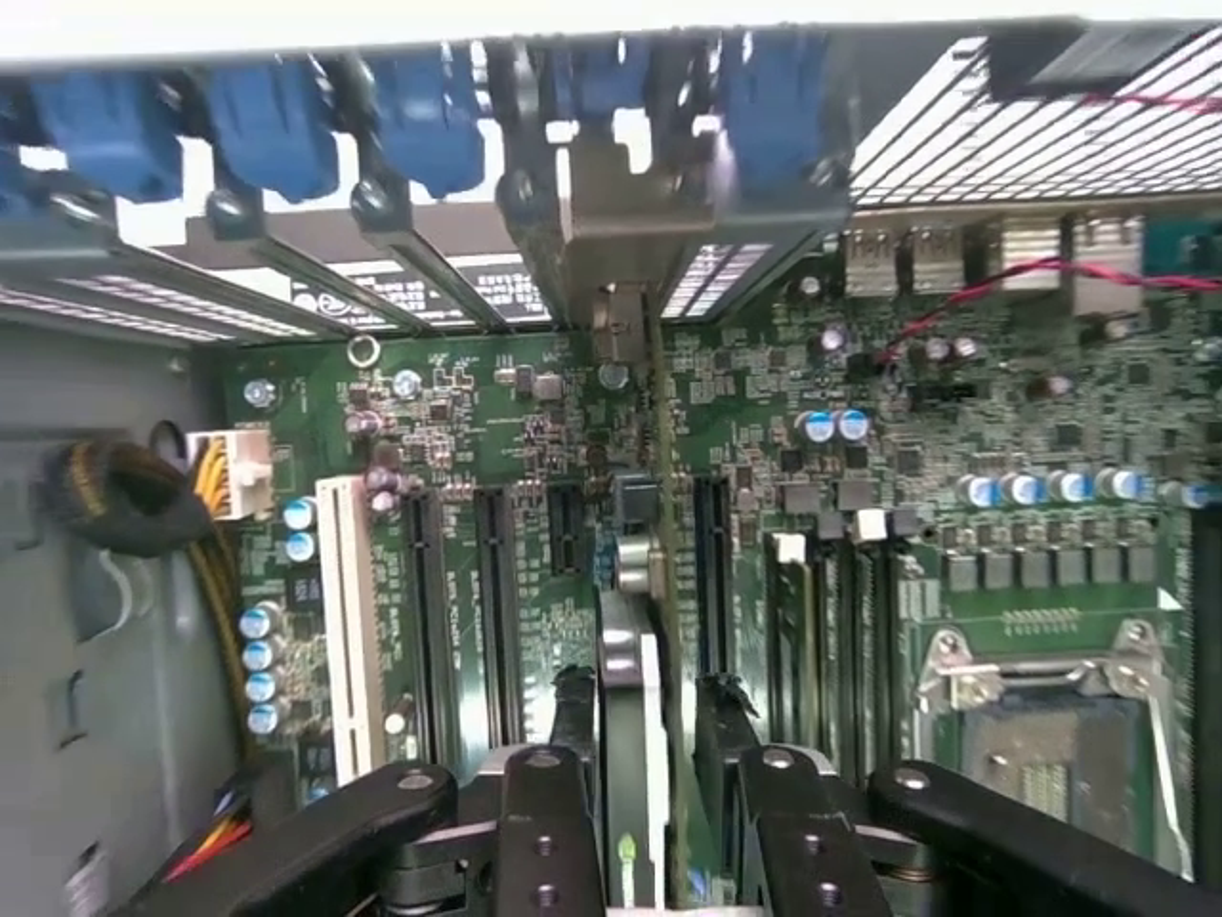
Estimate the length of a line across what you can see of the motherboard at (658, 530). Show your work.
True span: about 26.4 cm
Edges: (278, 499), (1191, 575)
Span in the image = sqrt((1191 - 278)^2 + (575 - 499)^2) = 916 px
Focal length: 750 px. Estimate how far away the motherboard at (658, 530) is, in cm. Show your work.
Distance = focal length * true span / span in the image = 750 * 26.4 / 916 = 21.6 cm
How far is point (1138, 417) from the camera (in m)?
0.214
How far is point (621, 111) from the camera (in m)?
0.096
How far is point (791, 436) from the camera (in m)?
0.214
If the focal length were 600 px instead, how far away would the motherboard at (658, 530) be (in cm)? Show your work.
Distance = focal length * true span / span in the image = 600 * 26.4 / 916 = 17.3 cm
